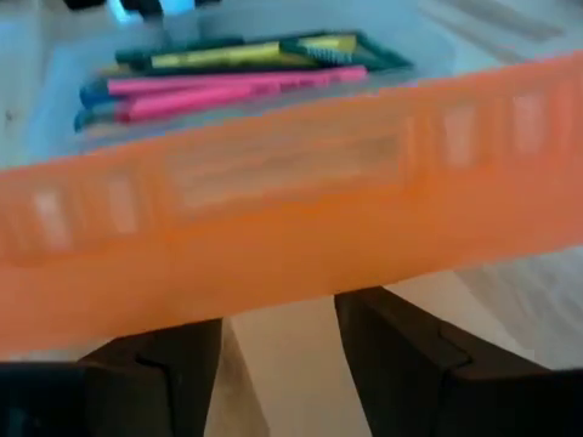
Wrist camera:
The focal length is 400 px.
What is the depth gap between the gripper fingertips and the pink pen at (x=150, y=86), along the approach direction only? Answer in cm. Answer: 16.8
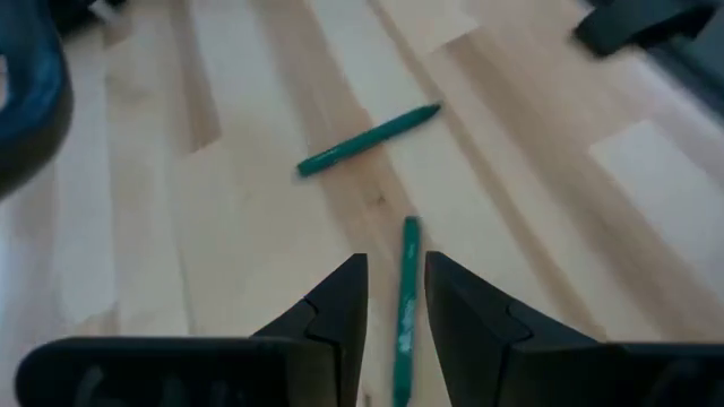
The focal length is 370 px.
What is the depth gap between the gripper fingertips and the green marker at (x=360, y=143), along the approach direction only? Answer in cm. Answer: 11.0
